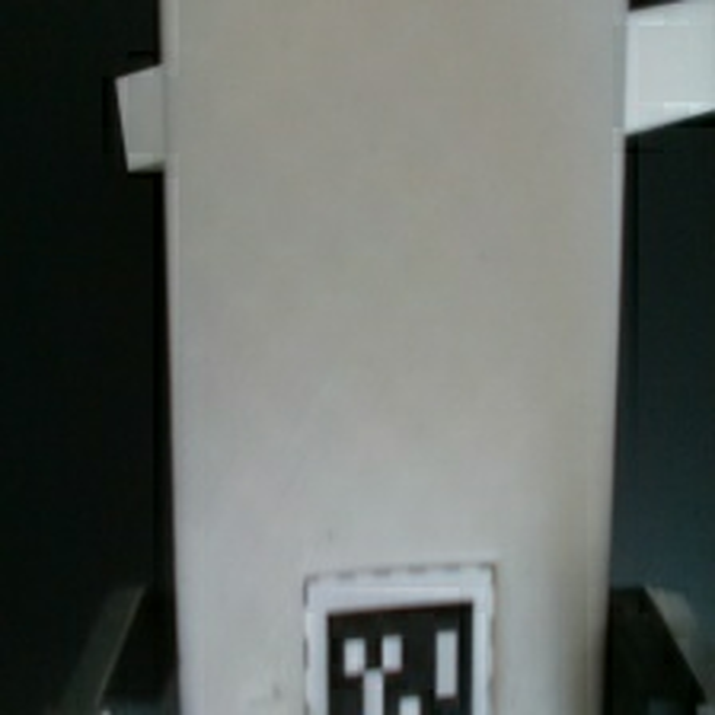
From this vantage point, how far off is pixel (36, 49)?
1: 0.072m
2: 0.221m
3: 0.126m
4: 0.041m
2

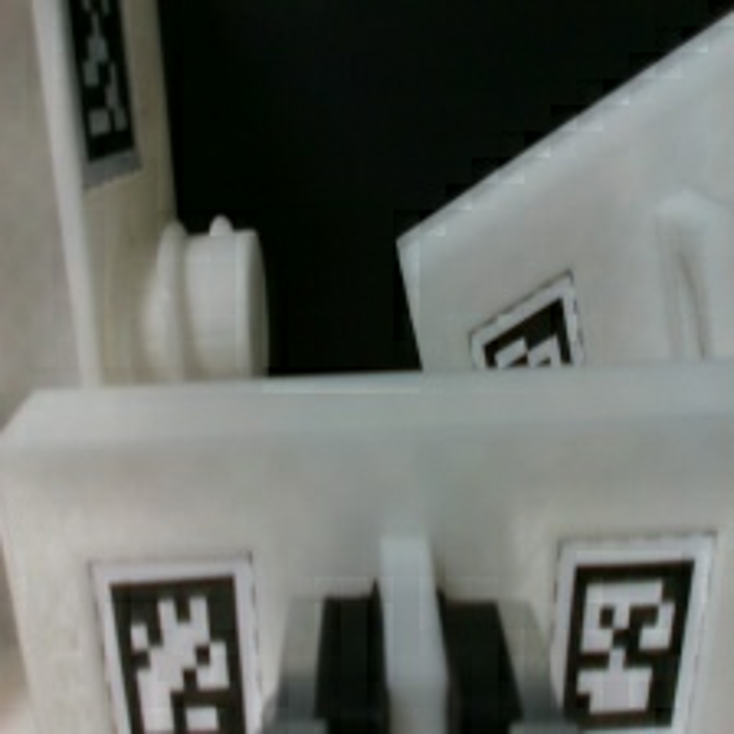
From this vantage point, how far off is pixel (447, 598)?
1: 0.344m
2: 0.036m
3: 0.076m
4: 0.162m
3

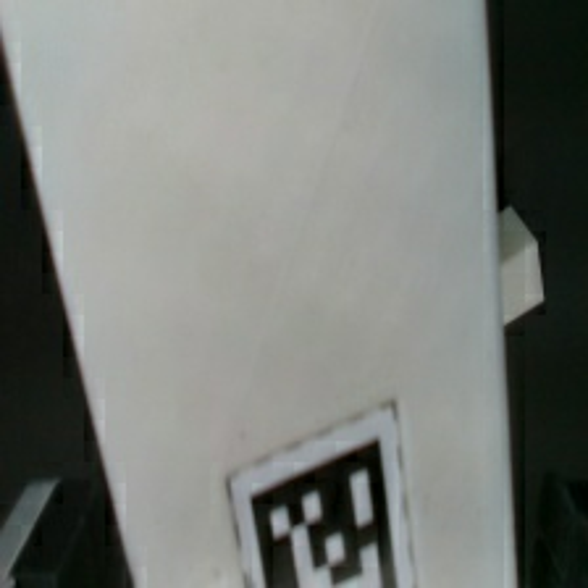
From this vantage point, how far off is pixel (552, 161)?
1: 0.122m
2: 0.225m
3: 0.772m
4: 0.417m
2

